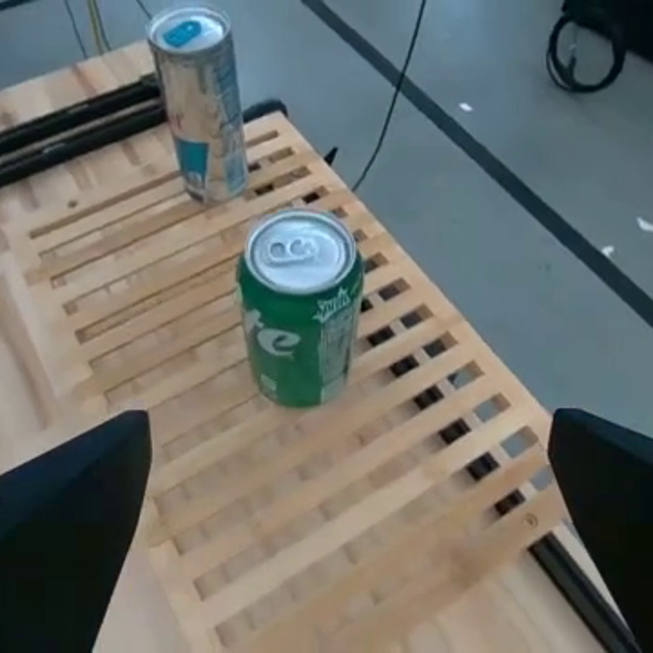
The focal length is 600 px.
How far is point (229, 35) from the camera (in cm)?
37.1
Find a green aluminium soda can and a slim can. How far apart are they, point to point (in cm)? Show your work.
Green aluminium soda can: pixel (300, 265), depth ≈ 28.6 cm
Slim can: pixel (191, 42), depth ≈ 36.5 cm
Gap in the image plane ≈ 16.2 cm
Depth gap = 36.5 - 28.6 = 7.9 cm
Straight-line distance = sqrt(gap in the image plane^2 + depth gap^2) = sqrt(16.2^2 + 7.9^2) = 18.0 cm
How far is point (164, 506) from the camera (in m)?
0.35
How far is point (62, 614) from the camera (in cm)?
7.6
